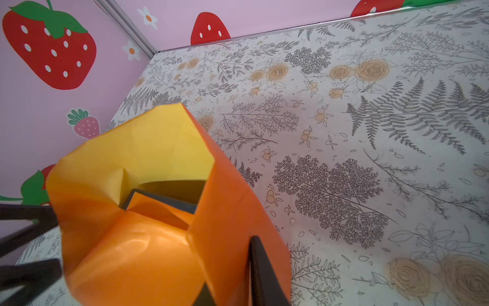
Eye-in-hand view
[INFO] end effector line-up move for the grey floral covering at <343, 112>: right 14 centimetres; up 2 centimetres
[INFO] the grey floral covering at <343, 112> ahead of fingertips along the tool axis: 18 centimetres
